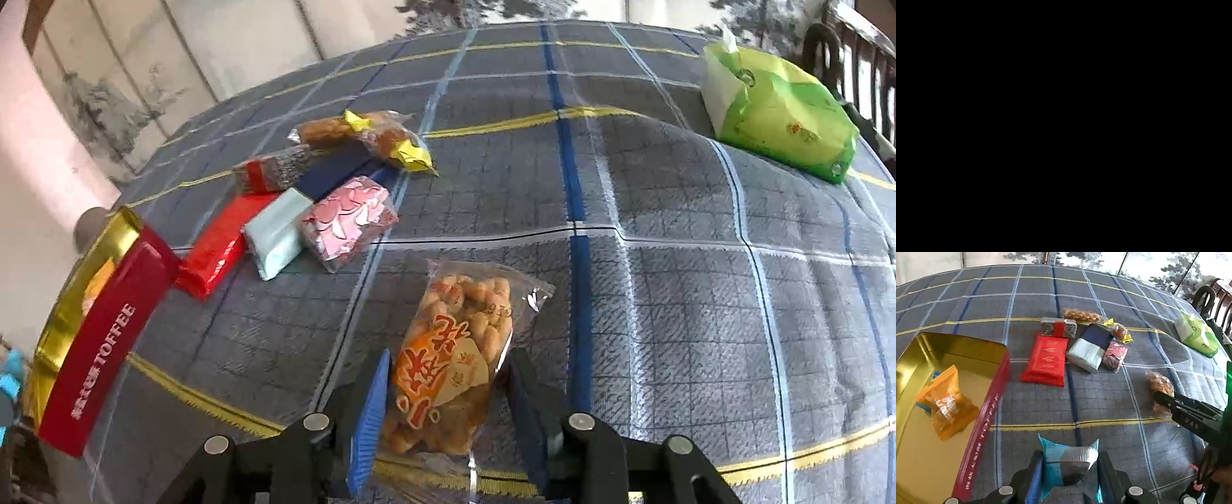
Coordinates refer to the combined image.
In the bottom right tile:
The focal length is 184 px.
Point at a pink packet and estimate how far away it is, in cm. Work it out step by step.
Position in the image: (1114, 354)
Edge pixels: (1105, 351), (1123, 360)
Apparent size = √((1123 - 1105)² + (360 - 351)²) = 20 px
Real size ≈ 3.3 cm
Depth = focal length · real size / apparent size = 184 · 3.3 / 20 = 30.4 cm
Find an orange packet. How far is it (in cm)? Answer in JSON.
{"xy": [949, 406], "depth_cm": 18.5}
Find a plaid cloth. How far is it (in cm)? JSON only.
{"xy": [1028, 295], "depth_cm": 36.7}
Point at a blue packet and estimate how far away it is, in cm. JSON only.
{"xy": [1068, 466], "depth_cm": 10.3}
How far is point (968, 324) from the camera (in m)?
0.29
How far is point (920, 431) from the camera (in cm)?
19.2
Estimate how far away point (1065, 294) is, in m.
0.40
